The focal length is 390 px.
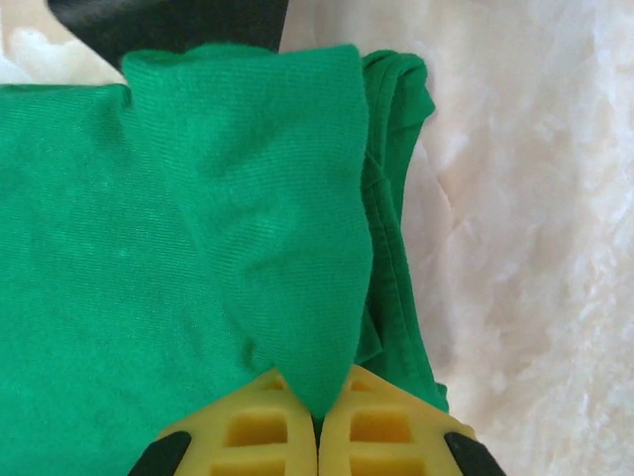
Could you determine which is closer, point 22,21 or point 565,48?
point 22,21

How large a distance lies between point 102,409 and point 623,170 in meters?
0.318

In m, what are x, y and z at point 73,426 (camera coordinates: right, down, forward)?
(-0.111, 0.084, 0.175)

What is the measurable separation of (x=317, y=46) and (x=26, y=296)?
15.8 centimetres

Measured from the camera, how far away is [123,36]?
3.78 inches

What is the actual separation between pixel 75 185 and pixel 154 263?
41 mm

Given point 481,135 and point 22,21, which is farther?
point 481,135

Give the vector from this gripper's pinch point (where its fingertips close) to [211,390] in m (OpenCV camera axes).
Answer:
(-0.048, 0.032, 0.082)

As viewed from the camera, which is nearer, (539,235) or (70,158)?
(70,158)

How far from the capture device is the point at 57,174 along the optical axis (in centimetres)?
14.5

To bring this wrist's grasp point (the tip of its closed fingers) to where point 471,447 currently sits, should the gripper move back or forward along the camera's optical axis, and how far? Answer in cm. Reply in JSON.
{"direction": "back", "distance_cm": 3.5}

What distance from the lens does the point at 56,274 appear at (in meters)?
0.156

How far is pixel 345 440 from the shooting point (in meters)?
0.062

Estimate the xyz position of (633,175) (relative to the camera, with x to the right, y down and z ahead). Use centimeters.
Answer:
(19.9, -4.2, 24.2)

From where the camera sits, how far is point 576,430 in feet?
0.979

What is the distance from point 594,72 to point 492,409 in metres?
0.214

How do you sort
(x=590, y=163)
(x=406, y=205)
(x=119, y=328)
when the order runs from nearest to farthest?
(x=119, y=328)
(x=406, y=205)
(x=590, y=163)

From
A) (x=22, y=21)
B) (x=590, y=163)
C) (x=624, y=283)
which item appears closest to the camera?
(x=22, y=21)

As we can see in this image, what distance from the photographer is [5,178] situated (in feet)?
0.476

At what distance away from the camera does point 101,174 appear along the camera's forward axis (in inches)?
5.81

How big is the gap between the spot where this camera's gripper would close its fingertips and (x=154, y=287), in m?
0.098

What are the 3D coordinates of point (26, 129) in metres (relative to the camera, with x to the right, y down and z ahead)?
(-0.105, -0.041, 0.139)

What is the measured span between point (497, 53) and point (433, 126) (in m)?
0.049

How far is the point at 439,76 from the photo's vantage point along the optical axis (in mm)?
185

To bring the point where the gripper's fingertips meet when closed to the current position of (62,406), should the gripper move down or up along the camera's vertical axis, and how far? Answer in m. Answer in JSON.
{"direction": "down", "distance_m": 0.038}

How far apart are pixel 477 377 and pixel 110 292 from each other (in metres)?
0.219

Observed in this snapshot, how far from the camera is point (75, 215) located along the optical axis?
5.92 inches
